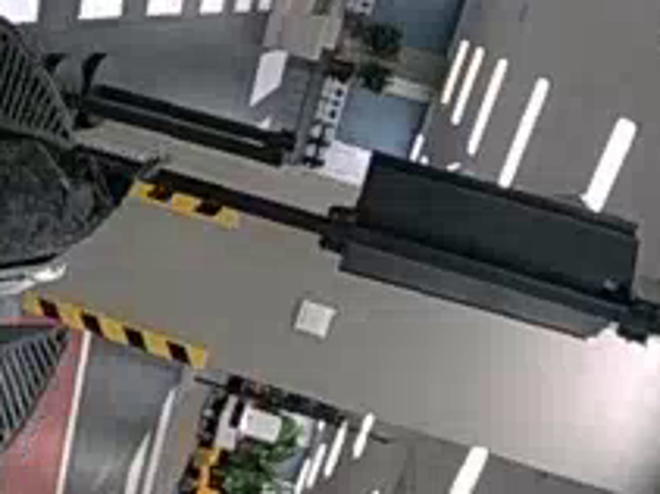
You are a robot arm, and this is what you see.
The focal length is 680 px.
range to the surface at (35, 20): 2.03 m
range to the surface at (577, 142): 4.81 m
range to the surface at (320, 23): 6.42 m
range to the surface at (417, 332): 2.51 m
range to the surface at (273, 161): 2.38 m
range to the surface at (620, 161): 4.02 m
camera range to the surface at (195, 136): 2.39 m
